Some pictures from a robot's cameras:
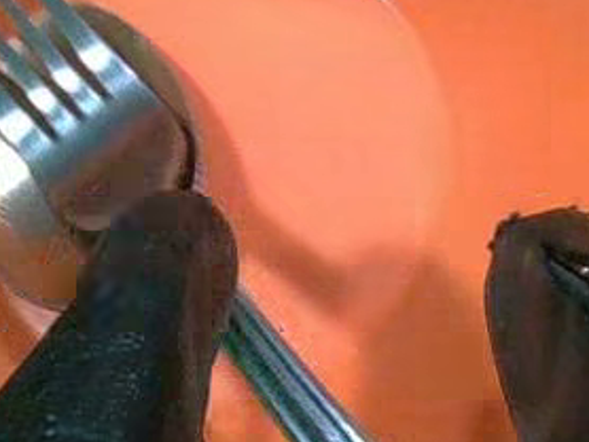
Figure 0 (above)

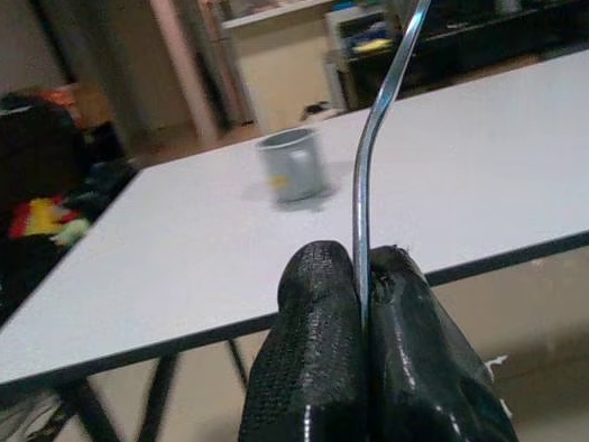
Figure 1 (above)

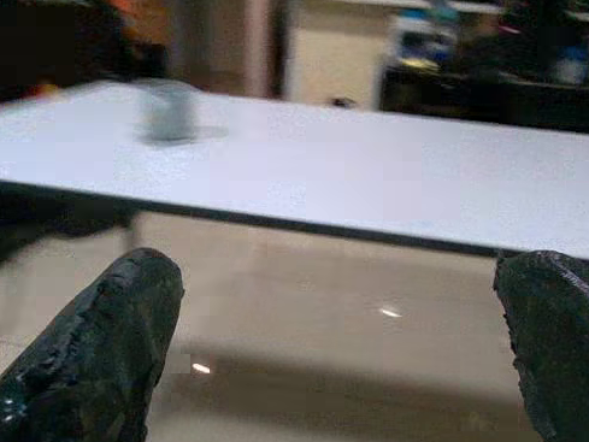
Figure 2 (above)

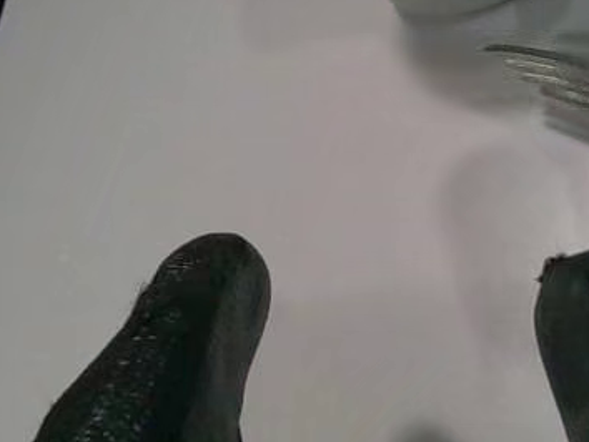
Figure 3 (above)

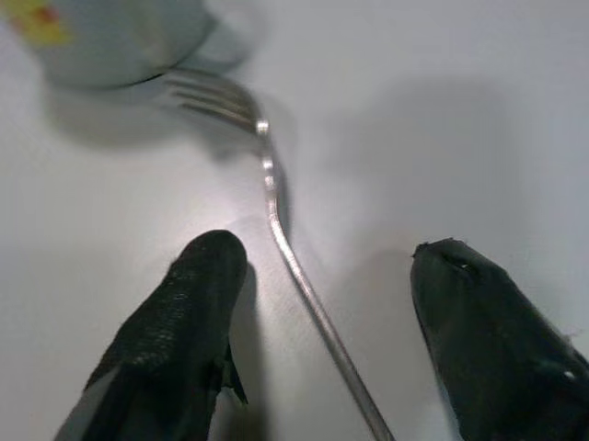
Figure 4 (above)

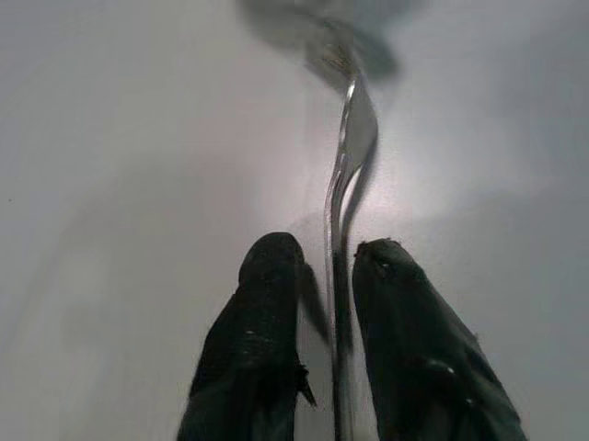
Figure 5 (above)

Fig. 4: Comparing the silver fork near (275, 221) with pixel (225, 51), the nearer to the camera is the silver fork near (275, 221).
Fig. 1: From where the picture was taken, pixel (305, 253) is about 8.8 cm away.
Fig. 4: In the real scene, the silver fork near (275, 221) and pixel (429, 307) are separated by 5.0 cm, point to point.
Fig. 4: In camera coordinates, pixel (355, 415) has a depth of 9.1 cm.
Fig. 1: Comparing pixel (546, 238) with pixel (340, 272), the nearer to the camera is pixel (340, 272).
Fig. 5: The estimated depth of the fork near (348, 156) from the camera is 11.3 cm.
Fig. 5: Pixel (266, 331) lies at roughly 6.5 cm from the camera.
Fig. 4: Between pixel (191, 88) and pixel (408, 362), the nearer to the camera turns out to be pixel (408, 362).
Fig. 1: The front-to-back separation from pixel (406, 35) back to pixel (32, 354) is 31.7 cm.
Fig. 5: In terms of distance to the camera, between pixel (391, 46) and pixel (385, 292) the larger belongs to pixel (391, 46).
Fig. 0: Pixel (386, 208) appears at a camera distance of 14.8 cm.
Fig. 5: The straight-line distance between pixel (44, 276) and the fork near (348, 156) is 11.4 cm.
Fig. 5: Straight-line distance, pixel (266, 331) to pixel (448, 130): 8.1 cm.
